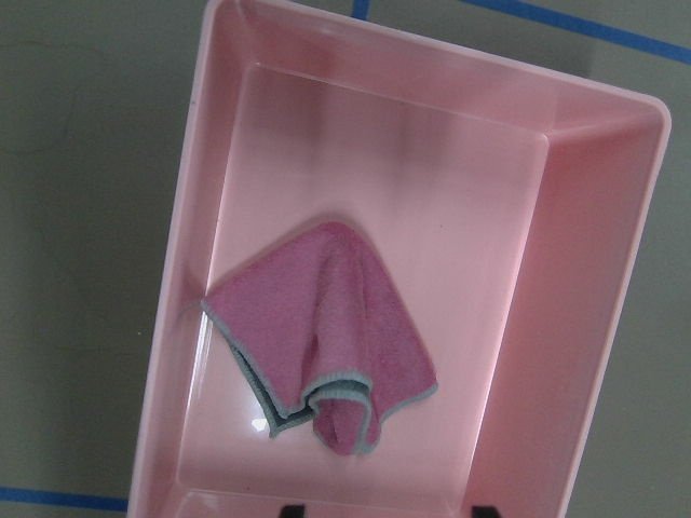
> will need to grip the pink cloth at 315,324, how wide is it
Best guess: 12.1 centimeters.
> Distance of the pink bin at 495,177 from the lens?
About 35.8 centimeters from the camera.
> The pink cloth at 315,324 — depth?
Estimated at 34.0 centimeters.
